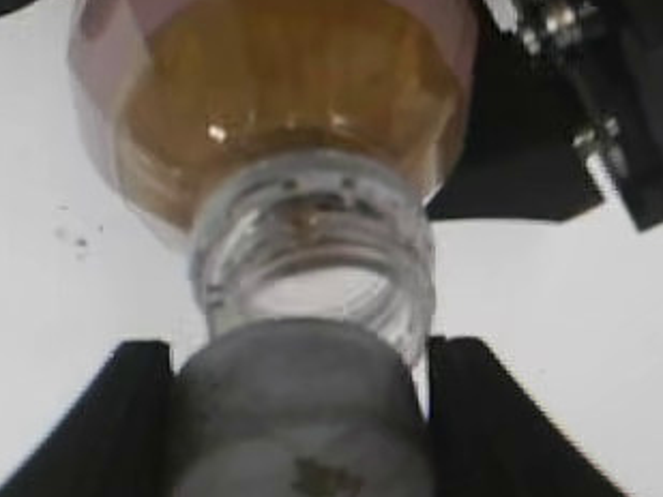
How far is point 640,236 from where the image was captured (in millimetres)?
408

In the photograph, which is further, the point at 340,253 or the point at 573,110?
the point at 573,110

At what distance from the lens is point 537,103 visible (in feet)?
0.581

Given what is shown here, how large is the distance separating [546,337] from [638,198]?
22.8cm

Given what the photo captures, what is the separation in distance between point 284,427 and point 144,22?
0.064 metres

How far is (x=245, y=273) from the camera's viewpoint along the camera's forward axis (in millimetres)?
122

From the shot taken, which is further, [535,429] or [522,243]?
[522,243]

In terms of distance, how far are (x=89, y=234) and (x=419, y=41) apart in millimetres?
237

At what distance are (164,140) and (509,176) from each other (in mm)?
66

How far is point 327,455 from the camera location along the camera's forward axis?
10.1 centimetres

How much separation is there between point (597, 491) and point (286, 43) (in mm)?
69

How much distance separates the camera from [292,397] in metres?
0.101

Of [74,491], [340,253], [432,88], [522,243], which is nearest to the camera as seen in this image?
[74,491]

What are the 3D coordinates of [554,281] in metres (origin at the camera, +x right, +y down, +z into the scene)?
(0.087, 0.013, 0.412)

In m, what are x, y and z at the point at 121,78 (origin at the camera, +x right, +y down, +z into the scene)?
(-0.028, -0.023, 0.141)

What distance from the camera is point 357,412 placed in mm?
101

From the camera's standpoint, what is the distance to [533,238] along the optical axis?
1.304 feet

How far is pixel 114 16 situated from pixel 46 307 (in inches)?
9.57

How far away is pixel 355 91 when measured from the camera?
133 millimetres

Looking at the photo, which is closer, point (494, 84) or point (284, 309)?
point (284, 309)

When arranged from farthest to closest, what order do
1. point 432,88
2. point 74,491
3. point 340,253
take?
point 432,88
point 340,253
point 74,491

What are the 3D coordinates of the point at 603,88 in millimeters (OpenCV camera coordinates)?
(45, -27, 176)

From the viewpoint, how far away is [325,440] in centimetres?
10.0
